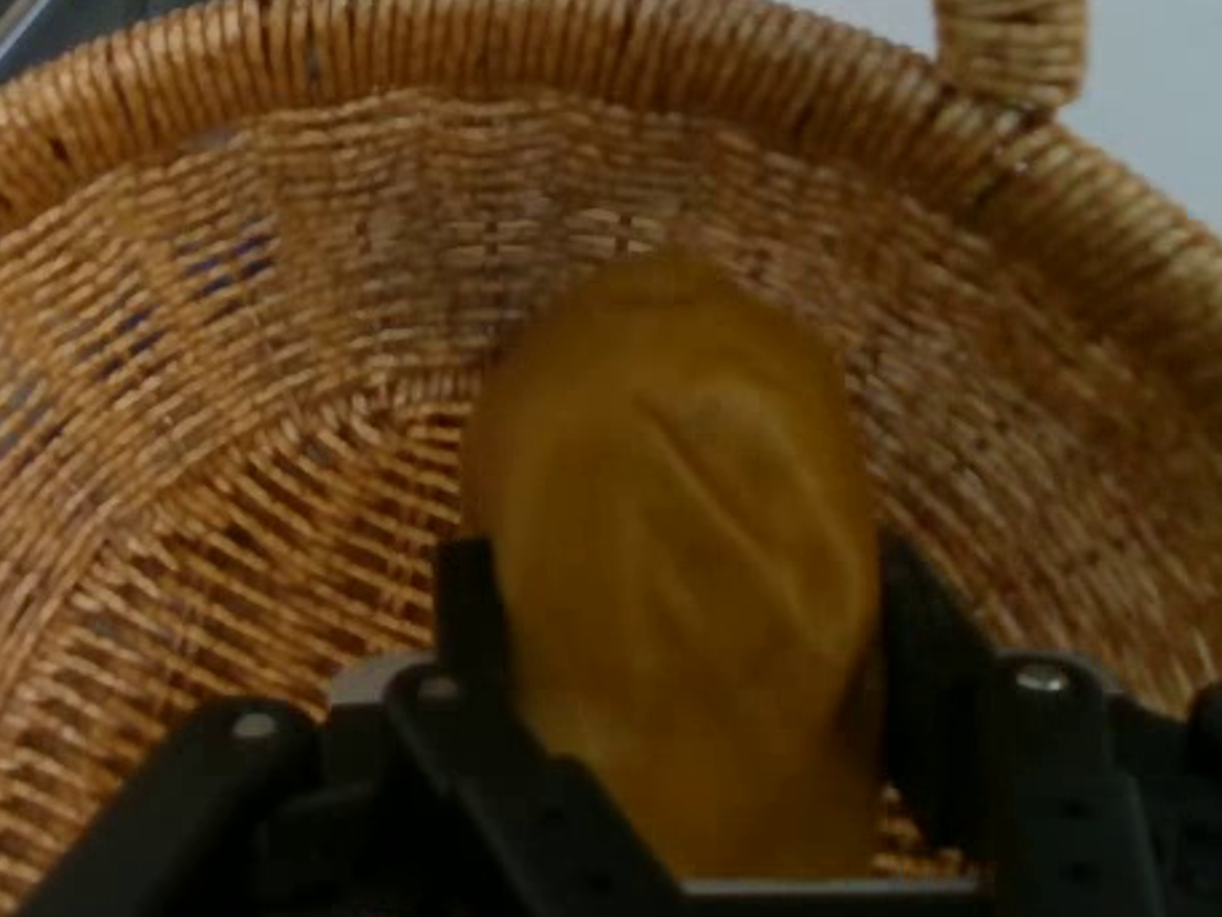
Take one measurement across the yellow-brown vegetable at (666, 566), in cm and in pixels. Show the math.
Real size: about 3.8 cm
Edge pixels: (496, 570), (879, 562)
Apparent size = sqrt((879 - 496)^2 + (570 - 562)^2) = 383 px
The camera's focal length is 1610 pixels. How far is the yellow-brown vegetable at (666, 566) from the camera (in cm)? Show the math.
Depth = focal length * real size / apparent size = 1610 * 3.8 / 383 = 16.0 cm
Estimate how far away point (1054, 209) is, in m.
0.22
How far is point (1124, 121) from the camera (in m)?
0.30
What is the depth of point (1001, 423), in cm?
25.0
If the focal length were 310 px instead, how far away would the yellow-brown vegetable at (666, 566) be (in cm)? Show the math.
Depth = focal length * real size / apparent size = 310 * 3.8 / 383 = 3.1 cm
